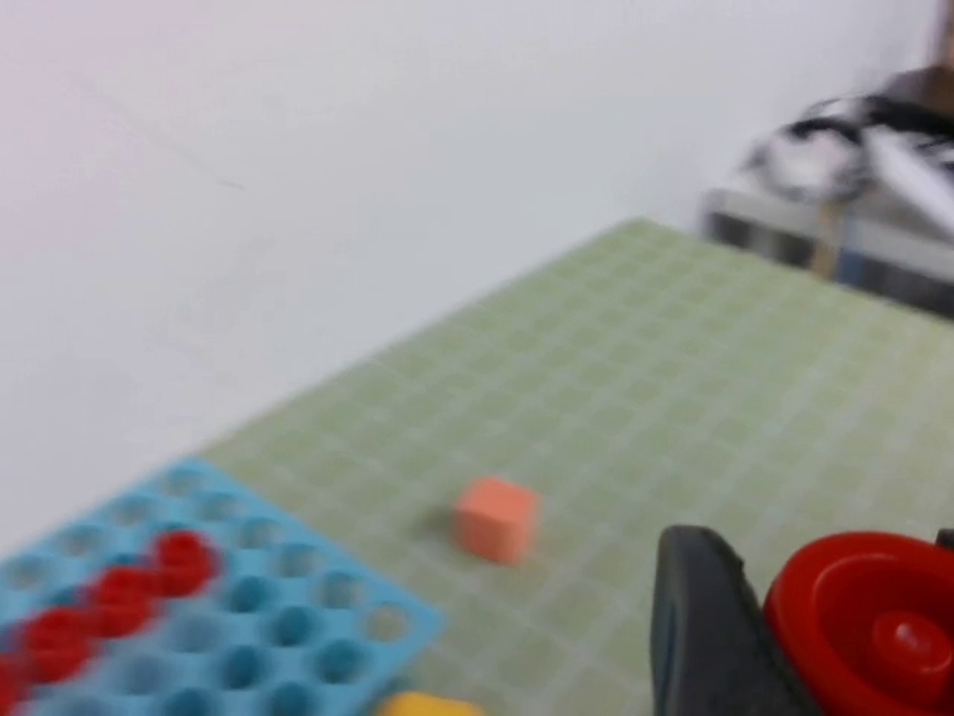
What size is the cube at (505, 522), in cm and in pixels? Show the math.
Physical size ≈ 5.1 cm
Edge pixels: (457, 506), (532, 531)
Size in pixels = √((532 − 457)² + (531 − 506)²) = 79 px
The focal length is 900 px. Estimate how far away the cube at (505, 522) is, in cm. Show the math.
Distance = focal length × physical size ÷ size in pixels = 900 × 5.1 ÷ 79 = 58.1 cm
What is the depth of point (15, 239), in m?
0.479
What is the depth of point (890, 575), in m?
0.101
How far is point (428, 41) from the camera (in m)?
0.651
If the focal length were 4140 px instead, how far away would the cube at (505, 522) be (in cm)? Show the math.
Distance = focal length × physical size ÷ size in pixels = 4140 × 5.1 ÷ 79 = 267.3 cm
